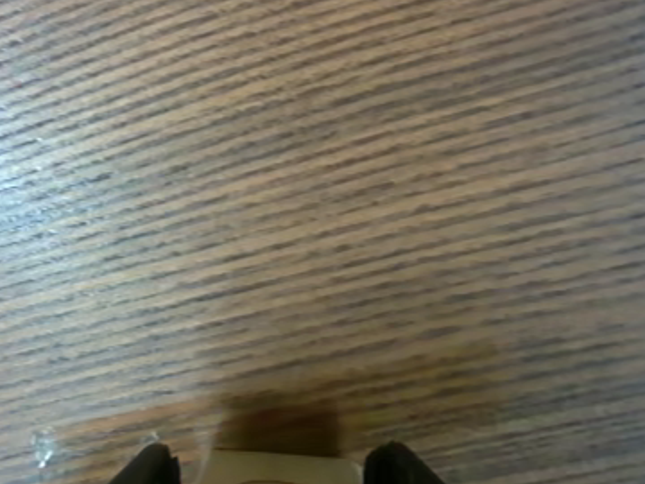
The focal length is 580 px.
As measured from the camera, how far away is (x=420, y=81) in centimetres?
9.6

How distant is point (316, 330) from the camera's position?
0.340 feet

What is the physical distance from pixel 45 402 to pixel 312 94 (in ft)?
0.250

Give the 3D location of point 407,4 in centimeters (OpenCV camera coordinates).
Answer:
(1.3, -3.7, 9.4)

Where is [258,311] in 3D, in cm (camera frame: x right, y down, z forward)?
(-1.2, 1.2, 10.3)

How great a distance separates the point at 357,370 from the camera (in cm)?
10.5

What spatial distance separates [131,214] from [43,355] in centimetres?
3.3

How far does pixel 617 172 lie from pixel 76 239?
0.092 meters

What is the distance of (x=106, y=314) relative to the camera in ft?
0.341

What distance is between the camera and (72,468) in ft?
0.361

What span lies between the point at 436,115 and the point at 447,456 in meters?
0.061

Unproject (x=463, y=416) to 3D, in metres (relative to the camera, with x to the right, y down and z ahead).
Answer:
(0.025, 0.032, 0.106)

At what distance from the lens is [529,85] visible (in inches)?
3.76

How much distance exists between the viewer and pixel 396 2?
3.68 inches

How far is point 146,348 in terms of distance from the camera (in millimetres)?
105

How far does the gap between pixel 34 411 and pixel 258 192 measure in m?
0.062

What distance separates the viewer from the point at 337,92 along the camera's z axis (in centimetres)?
9.6

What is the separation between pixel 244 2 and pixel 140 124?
2.6 cm
